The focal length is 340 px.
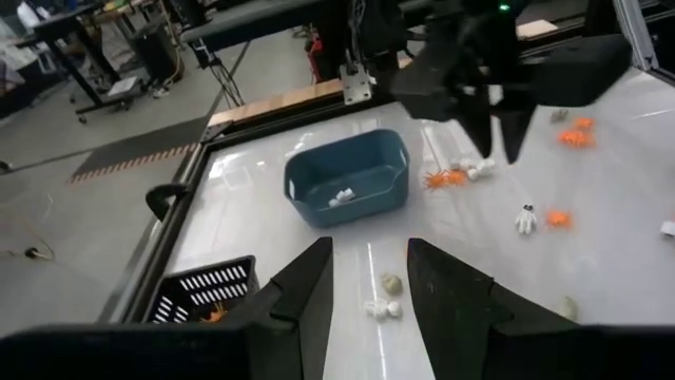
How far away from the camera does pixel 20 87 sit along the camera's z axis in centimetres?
463.6

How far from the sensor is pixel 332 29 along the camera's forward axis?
86.1 centimetres

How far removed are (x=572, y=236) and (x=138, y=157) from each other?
10.111 ft

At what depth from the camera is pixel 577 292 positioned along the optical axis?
0.291 metres

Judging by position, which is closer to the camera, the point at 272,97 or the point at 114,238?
the point at 272,97

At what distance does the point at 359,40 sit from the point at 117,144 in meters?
3.269

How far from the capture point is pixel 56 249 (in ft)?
6.954

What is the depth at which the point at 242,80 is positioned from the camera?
3381 millimetres

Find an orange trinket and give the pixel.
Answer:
(214,315)

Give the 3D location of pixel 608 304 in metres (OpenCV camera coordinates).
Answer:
(0.220, 0.091, 0.278)

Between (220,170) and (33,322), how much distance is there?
186.4cm

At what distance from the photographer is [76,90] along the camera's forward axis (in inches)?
178.33

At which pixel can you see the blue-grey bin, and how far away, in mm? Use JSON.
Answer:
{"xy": [348, 179], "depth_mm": 484}

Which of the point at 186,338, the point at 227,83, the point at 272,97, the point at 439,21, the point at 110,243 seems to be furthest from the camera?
the point at 110,243

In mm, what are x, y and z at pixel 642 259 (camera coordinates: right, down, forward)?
(265, 58, 297)

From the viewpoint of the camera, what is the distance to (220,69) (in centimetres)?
104.5

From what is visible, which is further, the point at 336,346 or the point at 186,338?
the point at 336,346

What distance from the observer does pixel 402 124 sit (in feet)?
1.829

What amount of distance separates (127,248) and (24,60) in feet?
14.890
